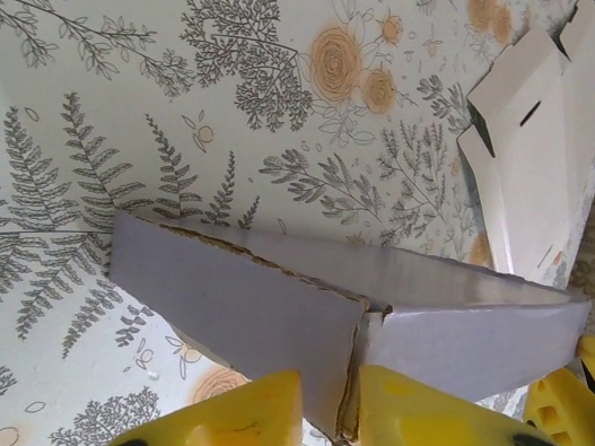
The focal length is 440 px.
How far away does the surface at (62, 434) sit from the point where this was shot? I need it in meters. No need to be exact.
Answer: 0.19 m.
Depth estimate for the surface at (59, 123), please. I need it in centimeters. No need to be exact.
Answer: 16 cm.
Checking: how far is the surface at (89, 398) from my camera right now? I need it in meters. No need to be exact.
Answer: 0.19 m.
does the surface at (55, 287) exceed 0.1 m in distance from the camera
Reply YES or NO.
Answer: YES.
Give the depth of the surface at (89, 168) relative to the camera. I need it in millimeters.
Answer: 173 mm.
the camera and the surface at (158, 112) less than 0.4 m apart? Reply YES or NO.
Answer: YES.
